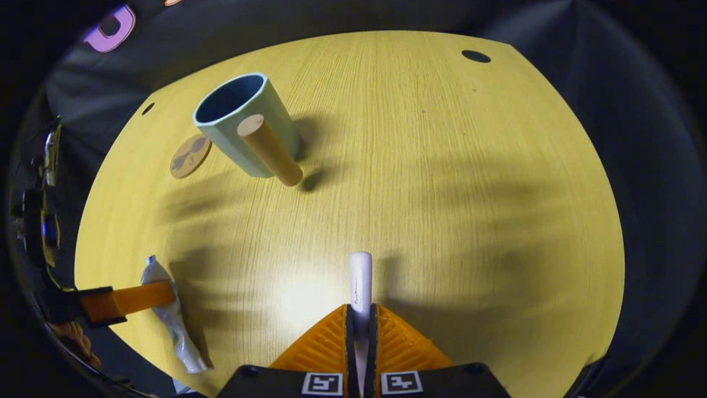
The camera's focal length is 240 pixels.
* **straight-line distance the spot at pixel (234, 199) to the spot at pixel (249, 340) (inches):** 7
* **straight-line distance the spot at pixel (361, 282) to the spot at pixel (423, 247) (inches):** 3
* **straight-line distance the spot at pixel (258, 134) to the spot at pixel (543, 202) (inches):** 10
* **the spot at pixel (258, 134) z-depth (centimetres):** 14
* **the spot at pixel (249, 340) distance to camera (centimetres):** 16
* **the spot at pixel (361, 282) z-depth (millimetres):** 129
